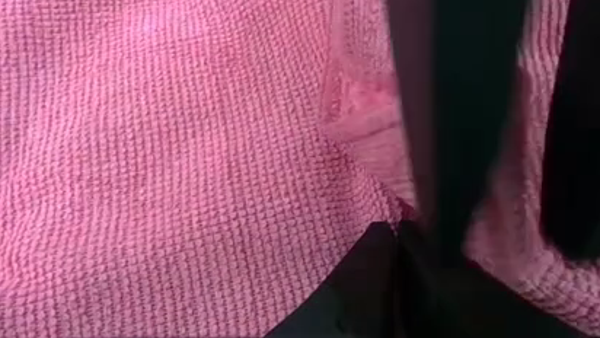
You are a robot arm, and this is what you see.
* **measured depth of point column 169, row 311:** 0.11m
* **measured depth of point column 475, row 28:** 0.05m
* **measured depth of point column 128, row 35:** 0.14m
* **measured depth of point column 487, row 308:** 0.06m
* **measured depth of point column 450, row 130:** 0.06m
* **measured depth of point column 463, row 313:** 0.06m
